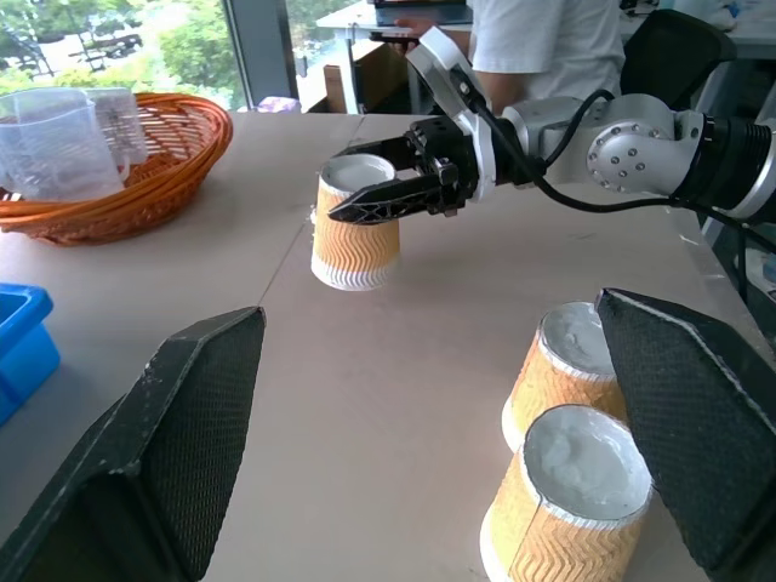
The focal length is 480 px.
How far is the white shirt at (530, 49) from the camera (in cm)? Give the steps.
Actual size ≈ 28.0 cm
Edge pixels: (472, 49), (622, 49)
Size in pixels = 622 − 472 = 150 px
Depth = focal length × actual size ÷ size in pixels = 480 × 28.0 ÷ 150 = 89.6 cm
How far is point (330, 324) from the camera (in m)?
0.372
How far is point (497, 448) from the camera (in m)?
0.284
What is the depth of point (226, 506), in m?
0.078
